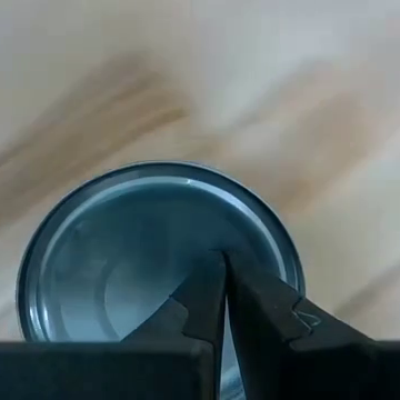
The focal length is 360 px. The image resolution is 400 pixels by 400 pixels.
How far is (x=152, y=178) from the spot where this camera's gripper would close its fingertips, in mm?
37

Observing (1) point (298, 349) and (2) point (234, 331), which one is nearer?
(1) point (298, 349)

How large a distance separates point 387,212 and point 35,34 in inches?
5.44

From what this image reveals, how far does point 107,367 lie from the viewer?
35 millimetres

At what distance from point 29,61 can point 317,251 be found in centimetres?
12.2

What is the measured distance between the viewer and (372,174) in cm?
13.2

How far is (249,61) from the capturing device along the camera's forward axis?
0.401ft

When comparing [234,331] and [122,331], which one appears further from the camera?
[122,331]

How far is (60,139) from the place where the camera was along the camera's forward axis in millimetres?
123

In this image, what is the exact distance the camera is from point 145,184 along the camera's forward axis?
11.7 cm

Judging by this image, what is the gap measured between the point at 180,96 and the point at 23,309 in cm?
9.3

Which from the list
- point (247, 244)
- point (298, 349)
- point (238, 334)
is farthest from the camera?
point (247, 244)

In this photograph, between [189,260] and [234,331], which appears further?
[189,260]

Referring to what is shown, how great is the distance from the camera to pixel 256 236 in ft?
0.390

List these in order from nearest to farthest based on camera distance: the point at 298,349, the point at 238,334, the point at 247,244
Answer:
the point at 298,349 → the point at 238,334 → the point at 247,244

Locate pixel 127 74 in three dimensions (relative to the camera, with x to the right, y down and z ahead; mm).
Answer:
(-24, -42, 121)

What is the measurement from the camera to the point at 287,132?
0.418ft

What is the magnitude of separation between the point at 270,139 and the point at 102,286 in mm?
78

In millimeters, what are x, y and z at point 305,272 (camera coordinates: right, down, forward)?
(40, 28, 138)

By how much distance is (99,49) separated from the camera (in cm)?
11.9

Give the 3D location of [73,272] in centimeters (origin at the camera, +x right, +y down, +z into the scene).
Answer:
(-4.3, 2.5, 12.2)

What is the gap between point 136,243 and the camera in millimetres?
121

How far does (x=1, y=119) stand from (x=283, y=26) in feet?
0.329

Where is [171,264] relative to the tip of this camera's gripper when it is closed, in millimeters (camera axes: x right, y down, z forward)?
(-18, 2, 13)

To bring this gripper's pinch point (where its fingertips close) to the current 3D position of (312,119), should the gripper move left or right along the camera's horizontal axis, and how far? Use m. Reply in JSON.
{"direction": "right", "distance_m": 0.032}

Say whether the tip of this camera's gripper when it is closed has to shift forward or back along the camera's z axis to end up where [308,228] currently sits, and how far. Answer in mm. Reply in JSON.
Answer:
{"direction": "forward", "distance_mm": 25}
